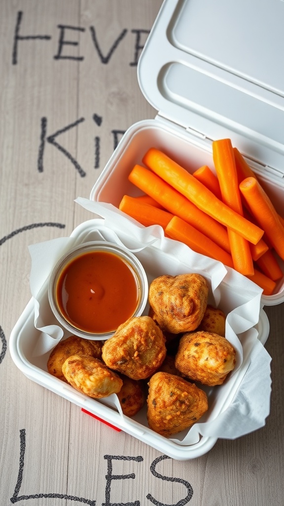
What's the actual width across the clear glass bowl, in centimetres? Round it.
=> 7 centimetres
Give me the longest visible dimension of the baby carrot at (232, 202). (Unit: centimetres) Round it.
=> 9 centimetres
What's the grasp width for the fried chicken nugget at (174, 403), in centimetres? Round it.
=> 4 centimetres
